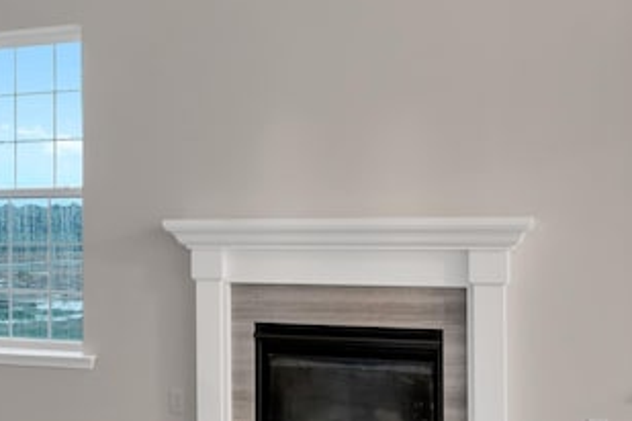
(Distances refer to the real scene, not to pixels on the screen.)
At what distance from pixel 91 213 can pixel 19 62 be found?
3.41ft

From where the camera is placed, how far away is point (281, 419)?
3638 millimetres

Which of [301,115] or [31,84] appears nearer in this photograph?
[301,115]

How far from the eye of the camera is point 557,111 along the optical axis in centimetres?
327

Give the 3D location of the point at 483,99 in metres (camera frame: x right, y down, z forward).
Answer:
(0.72, -0.48, 3.37)

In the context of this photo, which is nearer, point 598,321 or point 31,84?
point 598,321

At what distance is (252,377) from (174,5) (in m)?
1.86

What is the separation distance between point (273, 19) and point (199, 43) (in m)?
0.39

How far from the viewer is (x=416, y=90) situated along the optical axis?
3463mm

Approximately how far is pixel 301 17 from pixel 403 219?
1085mm

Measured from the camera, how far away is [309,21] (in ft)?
11.9

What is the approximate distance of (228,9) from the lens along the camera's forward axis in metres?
3.76

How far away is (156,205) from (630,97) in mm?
2236

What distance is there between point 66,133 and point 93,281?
83 centimetres

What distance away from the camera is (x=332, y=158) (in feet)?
11.7

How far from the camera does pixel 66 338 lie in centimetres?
419

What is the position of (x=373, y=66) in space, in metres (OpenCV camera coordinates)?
(0.26, -0.65, 3.53)

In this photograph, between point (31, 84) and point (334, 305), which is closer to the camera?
point (334, 305)

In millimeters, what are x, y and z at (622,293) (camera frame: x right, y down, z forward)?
(1265, 343, 3188)

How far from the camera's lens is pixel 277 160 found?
12.0 feet

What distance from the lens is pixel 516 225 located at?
125 inches
